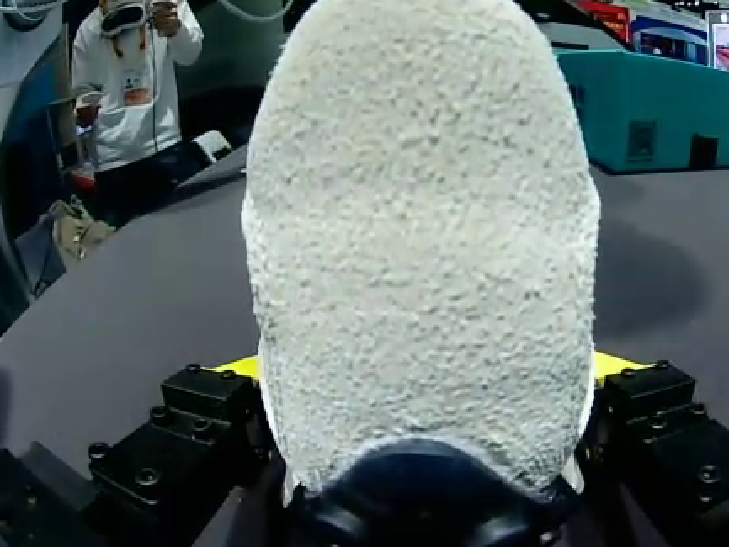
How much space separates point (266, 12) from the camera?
6.710 ft

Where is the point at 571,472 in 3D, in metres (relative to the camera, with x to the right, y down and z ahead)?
(0.043, 0.047, 0.061)

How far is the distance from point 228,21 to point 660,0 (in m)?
7.03

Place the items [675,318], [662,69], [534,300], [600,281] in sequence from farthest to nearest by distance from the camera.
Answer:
[662,69] > [600,281] > [675,318] > [534,300]

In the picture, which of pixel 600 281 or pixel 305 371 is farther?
pixel 600 281

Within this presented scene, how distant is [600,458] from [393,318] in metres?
0.06

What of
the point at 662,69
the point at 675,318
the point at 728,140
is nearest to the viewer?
the point at 675,318

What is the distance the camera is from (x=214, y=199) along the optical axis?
43.2 centimetres

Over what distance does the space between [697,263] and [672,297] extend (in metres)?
0.05

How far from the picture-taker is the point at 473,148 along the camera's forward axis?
0.166 feet

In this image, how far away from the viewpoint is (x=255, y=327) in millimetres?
191

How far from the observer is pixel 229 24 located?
207.6cm

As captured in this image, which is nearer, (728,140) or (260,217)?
(260,217)

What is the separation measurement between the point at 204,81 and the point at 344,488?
2.93 meters

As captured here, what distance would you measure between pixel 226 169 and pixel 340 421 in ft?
2.05

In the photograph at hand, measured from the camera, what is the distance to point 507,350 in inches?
2.15

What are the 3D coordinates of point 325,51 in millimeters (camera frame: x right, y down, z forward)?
(-8, -36, 51)

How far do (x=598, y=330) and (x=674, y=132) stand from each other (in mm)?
330

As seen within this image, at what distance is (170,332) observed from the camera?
195 mm

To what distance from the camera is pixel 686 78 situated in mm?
231

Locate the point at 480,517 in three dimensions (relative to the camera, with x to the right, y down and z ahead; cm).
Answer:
(1.7, 4.2, 4.7)

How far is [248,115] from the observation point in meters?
2.41

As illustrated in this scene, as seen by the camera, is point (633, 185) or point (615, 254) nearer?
point (615, 254)
